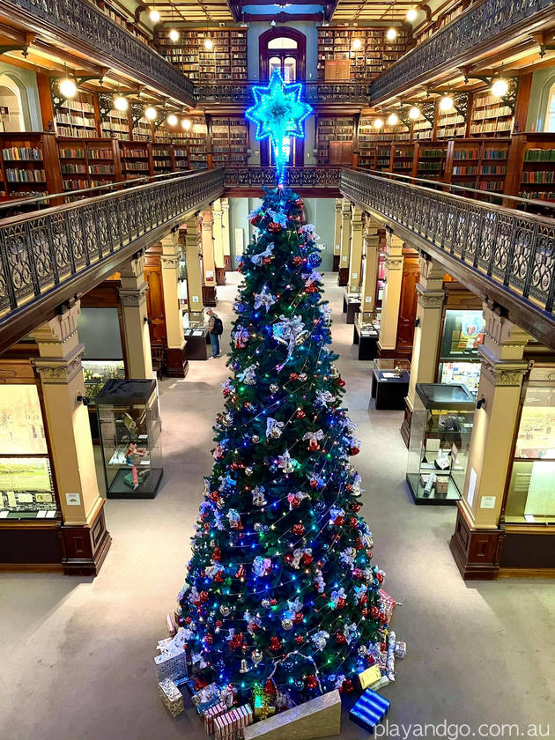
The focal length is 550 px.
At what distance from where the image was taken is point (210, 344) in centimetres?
1597

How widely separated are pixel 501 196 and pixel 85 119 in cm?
1039

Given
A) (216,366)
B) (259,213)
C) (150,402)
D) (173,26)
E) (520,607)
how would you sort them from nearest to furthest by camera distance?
1. (259,213)
2. (520,607)
3. (150,402)
4. (216,366)
5. (173,26)

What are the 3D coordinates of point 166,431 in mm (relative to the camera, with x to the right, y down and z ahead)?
(-2205, 1221, 10875)

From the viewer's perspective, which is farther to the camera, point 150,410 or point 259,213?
point 150,410

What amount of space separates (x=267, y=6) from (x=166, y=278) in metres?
13.8

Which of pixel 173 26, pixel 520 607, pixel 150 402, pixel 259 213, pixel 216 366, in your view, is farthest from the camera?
pixel 173 26

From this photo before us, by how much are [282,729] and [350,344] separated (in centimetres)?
1212

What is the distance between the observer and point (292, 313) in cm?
433

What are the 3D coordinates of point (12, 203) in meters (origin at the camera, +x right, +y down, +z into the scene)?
(-2.10, -1.32, 4.33)

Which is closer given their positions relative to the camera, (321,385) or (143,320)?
(321,385)

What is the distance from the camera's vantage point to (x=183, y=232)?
50.0ft

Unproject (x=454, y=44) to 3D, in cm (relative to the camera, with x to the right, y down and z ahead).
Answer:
(317, -584, 978)

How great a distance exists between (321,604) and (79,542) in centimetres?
349

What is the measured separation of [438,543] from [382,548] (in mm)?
809

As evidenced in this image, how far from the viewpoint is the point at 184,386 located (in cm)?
1305

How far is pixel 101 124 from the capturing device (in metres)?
13.9

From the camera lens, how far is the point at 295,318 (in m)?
4.25

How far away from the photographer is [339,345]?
15.9 meters

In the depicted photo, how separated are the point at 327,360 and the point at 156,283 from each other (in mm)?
9142

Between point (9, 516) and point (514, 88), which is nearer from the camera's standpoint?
point (9, 516)

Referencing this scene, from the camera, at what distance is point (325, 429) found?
15.3 ft

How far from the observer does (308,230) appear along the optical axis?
14.5ft
